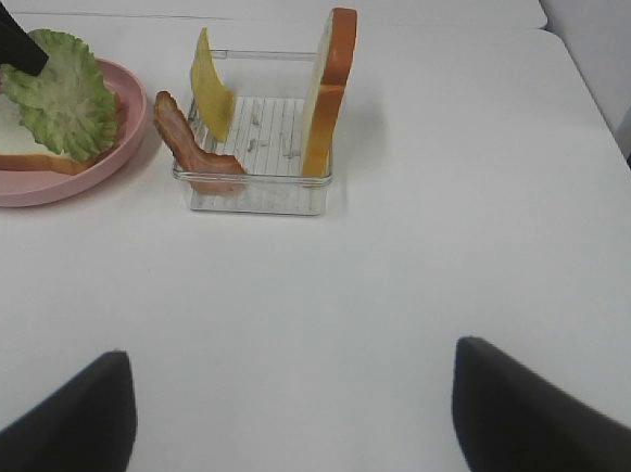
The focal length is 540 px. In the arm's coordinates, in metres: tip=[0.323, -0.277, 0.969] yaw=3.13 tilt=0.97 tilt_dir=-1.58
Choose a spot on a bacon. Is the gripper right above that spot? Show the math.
Bacon: pixel (175, 132)
Spot straight below the gripper: below the picture
Offset right in the picture ≈ -0.083 m
Offset up in the picture ≈ 0.281 m
Picture right, in the arm's axes = (cos(yaw), sin(yaw)) = (cos(3.13), sin(3.13)) = (-1.000, 0.012)
Picture up, in the arm's axes = (-sin(yaw), cos(yaw)) = (-0.012, -1.000)
Move = offset right * picture right + offset up * picture up = -0.083 * (-1.000, 0.012) + 0.281 * (-0.012, -1.000) = (0.080, -0.282) m
Goal = tip + move = (0.323, -0.277) + (0.080, -0.282) = (0.403, -0.559) m
Length of the move = sqrt(0.080^2 + (-0.282)^2) = 0.293 m
Lined up (within 0.02 m)? 0.293 >= 0.02, so no
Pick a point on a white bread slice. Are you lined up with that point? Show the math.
White bread slice: pixel (335, 53)
Spot straight below the gripper: below the picture
Offset right in the picture ≈ 0.042 m
Offset up in the picture ≈ 0.304 m
Picture right, in the arm's axes = (cos(yaw), sin(yaw)) = (cos(3.13), sin(3.13)) = (-1.000, 0.012)
Picture up, in the arm's axes = (-sin(yaw), cos(yaw)) = (-0.012, -1.000)
Move = offset right * picture right + offset up * picture up = 0.042 * (-1.000, 0.012) + 0.304 * (-0.012, -1.000) = (-0.046, -0.303) m
Goal = tip + move = (0.323, -0.277) + (-0.046, -0.303) = (0.277, -0.580) m
Length of the move = sqrt((-0.046)^2 + (-0.303)^2) = 0.306 m
Lined up (within 0.02 m)? 0.306 >= 0.02, so no
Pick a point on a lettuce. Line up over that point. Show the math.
Lettuce: pixel (66, 103)
Spot straight below the gripper: below the picture
Offset right in the picture ≈ -0.186 m
Offset up in the picture ≈ 0.333 m
Picture right, in the arm's axes = (cos(yaw), sin(yaw)) = (cos(3.13), sin(3.13)) = (-1.000, 0.012)
Picture up, in the arm's axes = (-sin(yaw), cos(yaw)) = (-0.012, -1.000)
Move = offset right * picture right + offset up * picture up = -0.186 * (-1.000, 0.012) + 0.333 * (-0.012, -1.000) = (0.182, -0.335) m
Goal = tip + move = (0.323, -0.277) + (0.182, -0.335) = (0.505, -0.612) m
Length of the move = sqrt(0.182^2 + (-0.335)^2) = 0.381 m
Already lined up (within 0.02 m)? 0.381 >= 0.02, so no
